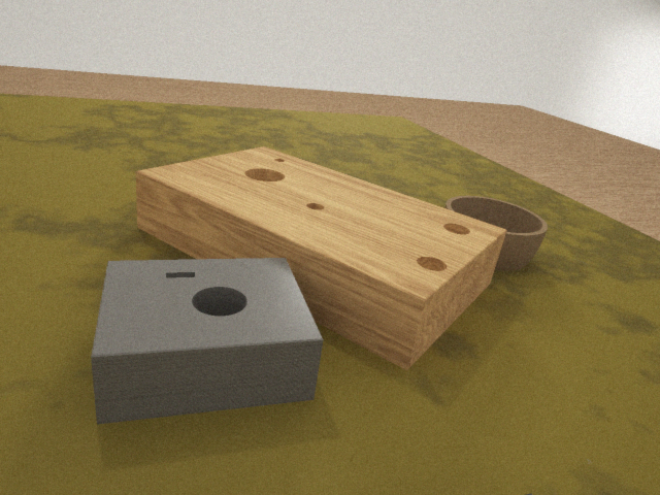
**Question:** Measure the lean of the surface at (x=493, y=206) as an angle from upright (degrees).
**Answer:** 3°

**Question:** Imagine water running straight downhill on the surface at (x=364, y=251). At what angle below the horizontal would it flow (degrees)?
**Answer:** 0°

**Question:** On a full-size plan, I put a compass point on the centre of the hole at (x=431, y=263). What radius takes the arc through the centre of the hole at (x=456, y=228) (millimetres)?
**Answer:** 58 millimeters

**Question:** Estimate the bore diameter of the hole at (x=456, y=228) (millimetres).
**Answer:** 16 millimeters

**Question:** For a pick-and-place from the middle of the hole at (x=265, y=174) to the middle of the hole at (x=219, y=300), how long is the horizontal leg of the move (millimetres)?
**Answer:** 151 millimeters

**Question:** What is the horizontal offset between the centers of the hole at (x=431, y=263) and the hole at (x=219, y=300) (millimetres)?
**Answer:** 108 millimeters

